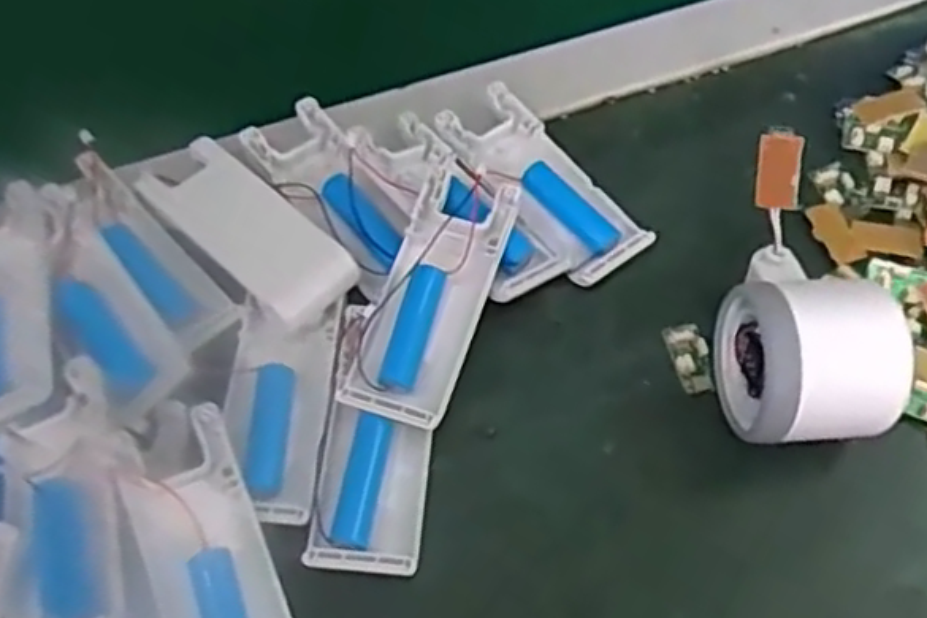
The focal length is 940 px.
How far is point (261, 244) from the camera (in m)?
0.370
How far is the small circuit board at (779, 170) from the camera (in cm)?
35.3
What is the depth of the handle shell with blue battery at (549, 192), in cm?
41.1
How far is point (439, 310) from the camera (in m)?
0.350
